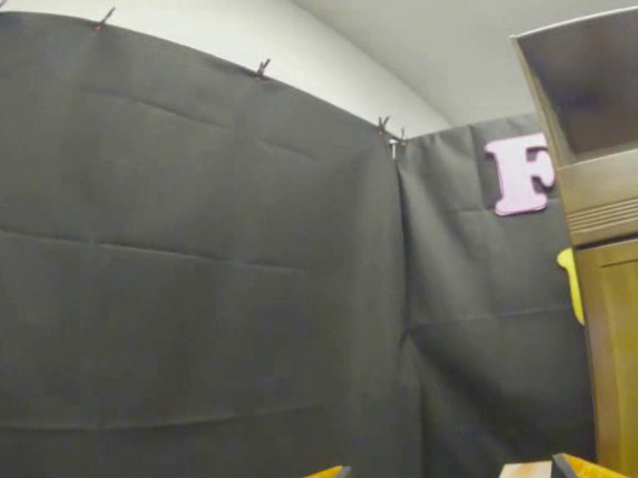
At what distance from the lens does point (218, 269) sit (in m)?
0.942

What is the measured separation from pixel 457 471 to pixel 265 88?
5.464ft

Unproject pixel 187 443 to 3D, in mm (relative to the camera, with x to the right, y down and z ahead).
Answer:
(-342, 493, 737)

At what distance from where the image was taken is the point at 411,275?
4.607 ft

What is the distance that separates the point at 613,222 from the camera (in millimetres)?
465

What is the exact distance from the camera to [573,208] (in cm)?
51.9

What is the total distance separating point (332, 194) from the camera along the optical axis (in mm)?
1293

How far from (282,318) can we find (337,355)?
0.215m

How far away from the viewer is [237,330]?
0.919 metres

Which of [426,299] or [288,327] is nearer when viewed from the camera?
[288,327]

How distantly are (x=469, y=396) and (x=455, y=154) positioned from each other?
1050 mm

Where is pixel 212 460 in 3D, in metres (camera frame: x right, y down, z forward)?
(-0.296, 0.555, 0.751)

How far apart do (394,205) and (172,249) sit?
0.922m

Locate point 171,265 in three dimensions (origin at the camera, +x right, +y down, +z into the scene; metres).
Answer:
(-0.354, 0.060, 0.870)

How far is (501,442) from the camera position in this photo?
41.00 inches

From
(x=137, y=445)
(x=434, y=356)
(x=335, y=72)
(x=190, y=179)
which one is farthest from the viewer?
(x=335, y=72)

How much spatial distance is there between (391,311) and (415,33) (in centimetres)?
193.4

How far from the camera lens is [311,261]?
3.740 ft

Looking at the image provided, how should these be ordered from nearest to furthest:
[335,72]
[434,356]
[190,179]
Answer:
[190,179]
[434,356]
[335,72]

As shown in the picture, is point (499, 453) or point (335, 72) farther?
point (335, 72)

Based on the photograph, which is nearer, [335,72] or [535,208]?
[535,208]

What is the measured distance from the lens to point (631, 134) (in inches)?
30.21

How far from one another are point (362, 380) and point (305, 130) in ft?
3.108
